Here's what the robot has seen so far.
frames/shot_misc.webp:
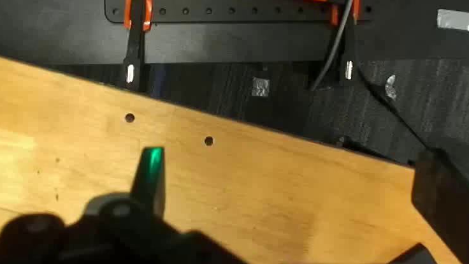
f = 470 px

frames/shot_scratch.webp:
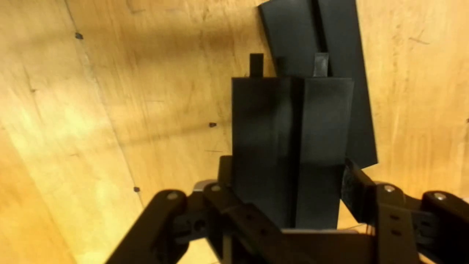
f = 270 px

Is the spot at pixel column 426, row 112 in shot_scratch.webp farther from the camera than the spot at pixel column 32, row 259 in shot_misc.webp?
Yes
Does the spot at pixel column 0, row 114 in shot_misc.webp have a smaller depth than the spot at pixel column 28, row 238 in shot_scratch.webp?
No
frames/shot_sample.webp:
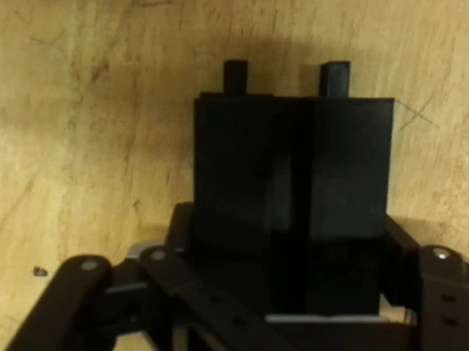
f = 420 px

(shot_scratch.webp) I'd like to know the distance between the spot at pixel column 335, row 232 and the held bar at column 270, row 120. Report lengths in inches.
2.7 inches
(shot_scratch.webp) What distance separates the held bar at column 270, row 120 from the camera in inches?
5.8 inches
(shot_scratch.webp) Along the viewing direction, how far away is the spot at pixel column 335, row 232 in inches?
3.8 inches
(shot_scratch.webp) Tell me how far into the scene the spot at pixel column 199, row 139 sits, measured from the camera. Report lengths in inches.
8.8 inches
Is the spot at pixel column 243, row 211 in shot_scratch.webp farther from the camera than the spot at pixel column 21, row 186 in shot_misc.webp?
No
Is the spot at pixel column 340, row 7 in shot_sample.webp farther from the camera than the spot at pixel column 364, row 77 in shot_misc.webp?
No
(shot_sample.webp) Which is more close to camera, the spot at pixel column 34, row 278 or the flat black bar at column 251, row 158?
The flat black bar at column 251, row 158
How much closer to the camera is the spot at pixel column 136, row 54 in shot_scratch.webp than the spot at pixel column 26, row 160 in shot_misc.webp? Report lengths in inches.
10.0 inches
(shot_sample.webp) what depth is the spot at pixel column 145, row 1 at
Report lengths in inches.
5.8 inches
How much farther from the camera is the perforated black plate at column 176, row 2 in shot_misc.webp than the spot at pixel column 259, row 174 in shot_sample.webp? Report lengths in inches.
14.5 inches
